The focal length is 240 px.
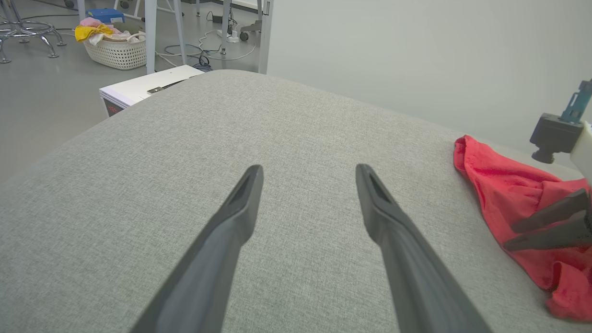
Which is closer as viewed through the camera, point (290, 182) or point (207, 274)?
point (207, 274)

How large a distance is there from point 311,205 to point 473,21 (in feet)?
1.975

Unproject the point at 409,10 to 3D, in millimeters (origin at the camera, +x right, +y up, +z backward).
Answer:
(271, 372, -529)

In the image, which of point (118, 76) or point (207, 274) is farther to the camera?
point (118, 76)

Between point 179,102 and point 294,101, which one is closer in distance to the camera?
point 179,102

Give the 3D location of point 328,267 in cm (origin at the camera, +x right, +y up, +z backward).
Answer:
(2.7, -8.3, -19.7)

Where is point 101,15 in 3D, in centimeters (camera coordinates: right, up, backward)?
(-101.7, 78.7, -114.9)

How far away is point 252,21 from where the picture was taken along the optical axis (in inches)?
93.58

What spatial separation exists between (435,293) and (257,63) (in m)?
1.670

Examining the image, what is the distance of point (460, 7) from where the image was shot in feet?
1.620

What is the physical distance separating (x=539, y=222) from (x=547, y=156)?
0.066 metres

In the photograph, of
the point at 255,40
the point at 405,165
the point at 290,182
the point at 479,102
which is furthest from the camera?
the point at 255,40

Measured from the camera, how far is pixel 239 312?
0.557ft

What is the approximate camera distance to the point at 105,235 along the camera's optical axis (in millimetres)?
190

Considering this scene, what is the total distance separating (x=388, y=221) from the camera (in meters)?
0.075

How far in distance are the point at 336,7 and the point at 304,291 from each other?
645mm

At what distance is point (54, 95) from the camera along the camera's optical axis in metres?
0.901

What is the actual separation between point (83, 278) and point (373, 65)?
0.693 m

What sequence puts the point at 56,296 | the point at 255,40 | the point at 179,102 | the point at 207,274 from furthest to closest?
1. the point at 255,40
2. the point at 179,102
3. the point at 56,296
4. the point at 207,274

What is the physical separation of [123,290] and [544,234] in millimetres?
359

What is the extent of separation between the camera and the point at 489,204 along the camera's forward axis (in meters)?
0.261

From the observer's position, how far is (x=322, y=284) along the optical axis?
0.188m

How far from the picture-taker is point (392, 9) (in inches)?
21.17
